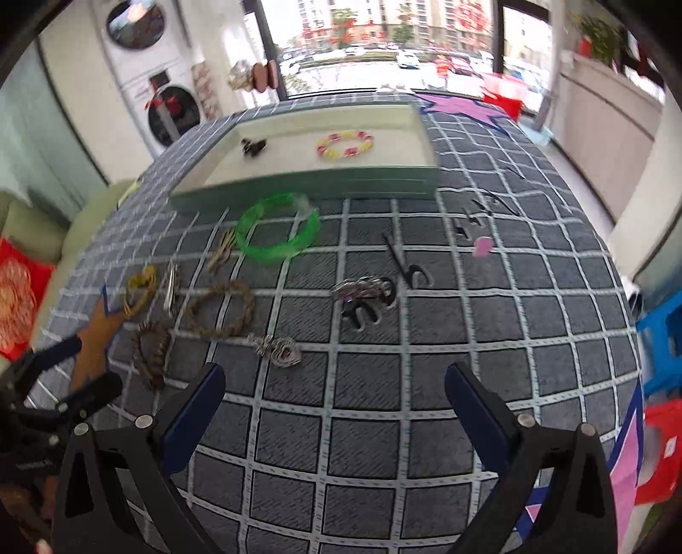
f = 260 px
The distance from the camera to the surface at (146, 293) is 20.3 centimeters.
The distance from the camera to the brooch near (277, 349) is 16.2 centimeters.
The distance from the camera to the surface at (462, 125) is 31.2 centimeters.
